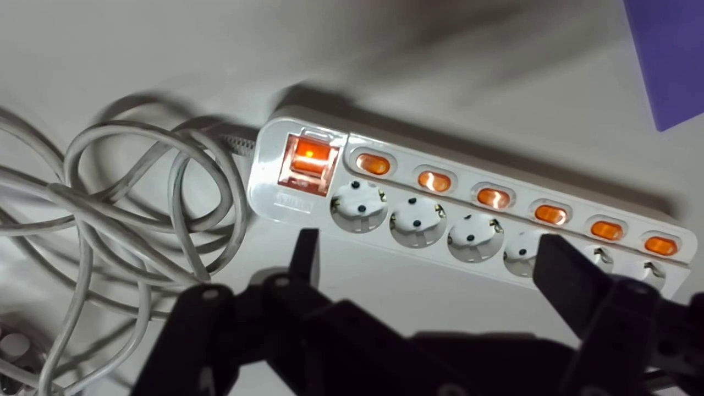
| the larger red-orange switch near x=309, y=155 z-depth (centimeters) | 25.8 |
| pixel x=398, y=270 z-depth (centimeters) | 33.7 |
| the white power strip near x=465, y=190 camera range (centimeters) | 27.0 |
